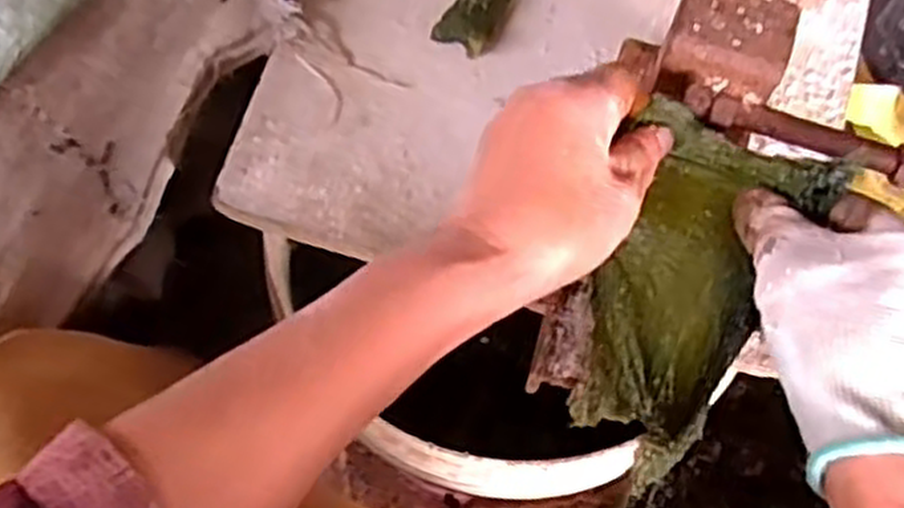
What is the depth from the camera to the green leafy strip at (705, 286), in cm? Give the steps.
Edge pixels: (829, 160), (637, 483)
True span across the line of sight ~ 17.4 cm
Span in pixels = sqrt((829 - 637)**2 + (483 - 160)**2) = 376 px
Focal length ~ 940 px
Distance from the camera = focal length * true span / span in pixels = 940 * 17.4 / 376 = 43.5 cm
